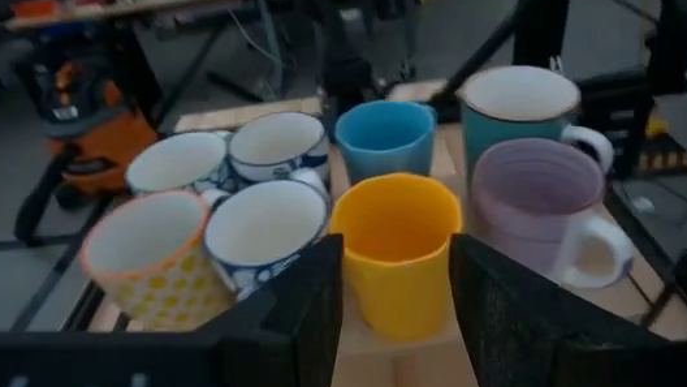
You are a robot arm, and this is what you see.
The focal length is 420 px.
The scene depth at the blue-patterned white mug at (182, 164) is 36.3 cm.
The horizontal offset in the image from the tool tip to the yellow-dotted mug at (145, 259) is 16.5 cm left.
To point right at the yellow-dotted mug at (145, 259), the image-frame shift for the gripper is down.
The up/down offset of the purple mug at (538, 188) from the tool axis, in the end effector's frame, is 4.8 cm down.
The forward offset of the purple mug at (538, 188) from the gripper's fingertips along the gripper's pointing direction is 18.0 cm.
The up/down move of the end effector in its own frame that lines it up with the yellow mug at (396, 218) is 8.0 cm down.
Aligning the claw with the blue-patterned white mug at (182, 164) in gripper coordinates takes 17.0 cm left and 5.3 cm down.
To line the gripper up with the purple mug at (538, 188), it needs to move 11.0 cm right.
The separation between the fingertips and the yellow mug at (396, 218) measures 21.5 cm.
